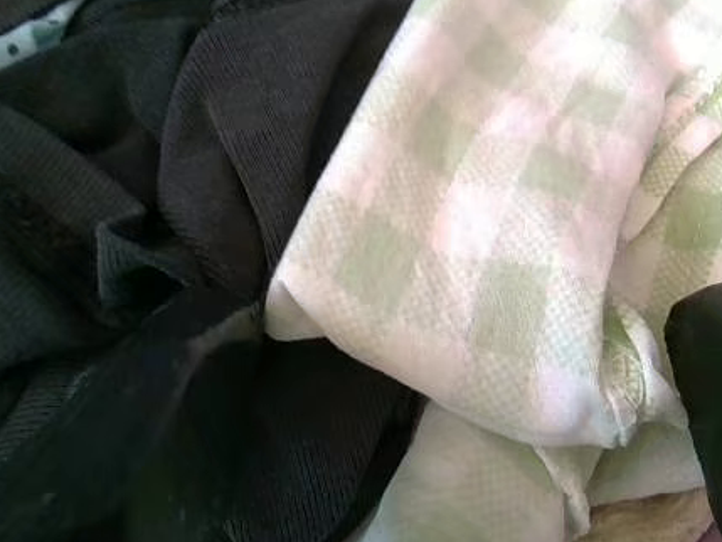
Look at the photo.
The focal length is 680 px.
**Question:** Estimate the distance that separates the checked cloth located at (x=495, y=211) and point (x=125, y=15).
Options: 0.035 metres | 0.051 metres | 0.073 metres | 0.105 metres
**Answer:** 0.073 metres

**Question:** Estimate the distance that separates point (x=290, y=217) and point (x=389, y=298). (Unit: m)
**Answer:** 0.022 metres.

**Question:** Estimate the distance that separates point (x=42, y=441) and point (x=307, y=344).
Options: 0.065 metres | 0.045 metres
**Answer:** 0.045 metres

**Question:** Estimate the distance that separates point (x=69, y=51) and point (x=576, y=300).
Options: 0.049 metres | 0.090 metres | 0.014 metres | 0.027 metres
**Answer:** 0.090 metres

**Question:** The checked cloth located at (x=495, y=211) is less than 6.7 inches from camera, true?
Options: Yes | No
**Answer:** Yes

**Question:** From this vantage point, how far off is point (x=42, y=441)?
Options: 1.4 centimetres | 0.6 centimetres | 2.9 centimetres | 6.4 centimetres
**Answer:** 6.4 centimetres

